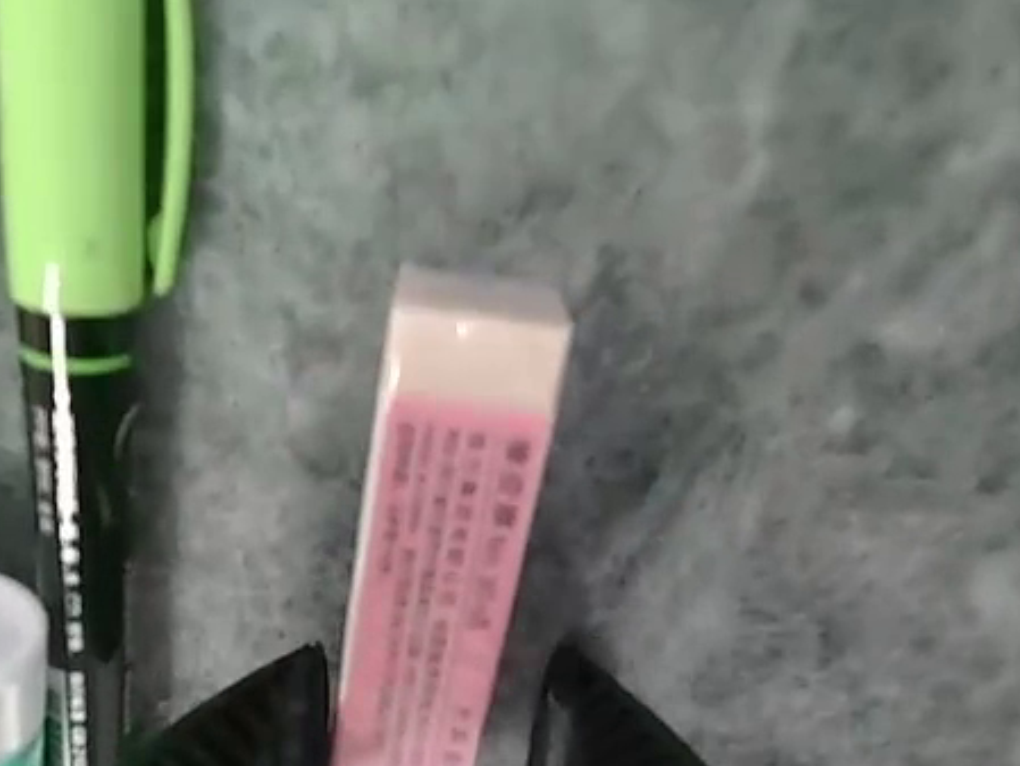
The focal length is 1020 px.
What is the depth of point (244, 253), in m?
0.099
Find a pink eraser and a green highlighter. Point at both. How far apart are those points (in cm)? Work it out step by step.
Pink eraser: pixel (450, 548), depth ≈ 9.7 cm
Green highlighter: pixel (85, 137), depth ≈ 8.7 cm
Offset in the image plane ≈ 4.7 cm
Depth offset = 9.7 - 8.7 = 1.0 cm
Distance = sqrt(offset in the image plane^2 + depth offset^2) = sqrt(4.7^2 + 1.0^2) = 4.8 cm
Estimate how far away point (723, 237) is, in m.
0.096
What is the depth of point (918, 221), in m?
0.094
